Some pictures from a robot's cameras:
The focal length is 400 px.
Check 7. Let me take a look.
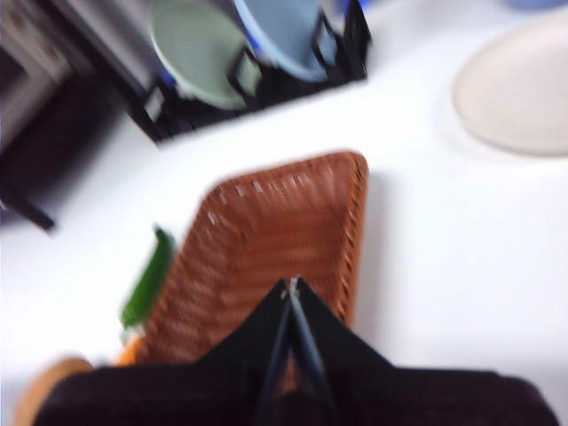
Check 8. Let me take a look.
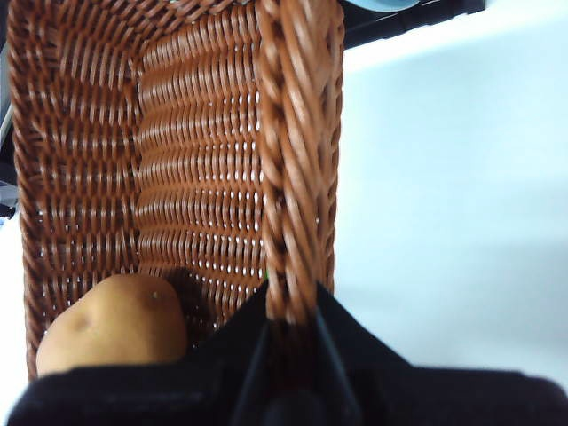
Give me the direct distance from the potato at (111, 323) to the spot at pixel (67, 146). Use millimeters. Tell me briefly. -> Roughly 108 mm in a straight line.
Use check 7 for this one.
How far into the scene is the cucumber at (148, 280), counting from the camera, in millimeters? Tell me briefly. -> Roughly 474 mm.
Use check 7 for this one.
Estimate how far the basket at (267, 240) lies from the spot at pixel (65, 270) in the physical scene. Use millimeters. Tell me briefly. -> Just about 370 mm.
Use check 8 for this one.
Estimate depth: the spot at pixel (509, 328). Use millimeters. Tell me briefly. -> Around 268 mm.
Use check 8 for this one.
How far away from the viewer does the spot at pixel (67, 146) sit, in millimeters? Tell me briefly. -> It's roughly 224 mm from the lens.
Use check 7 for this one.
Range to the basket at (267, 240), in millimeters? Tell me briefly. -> The camera is 455 mm from the basket at (267, 240).
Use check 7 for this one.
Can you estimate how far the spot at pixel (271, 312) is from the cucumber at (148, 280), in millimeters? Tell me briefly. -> My estimate is 410 mm.
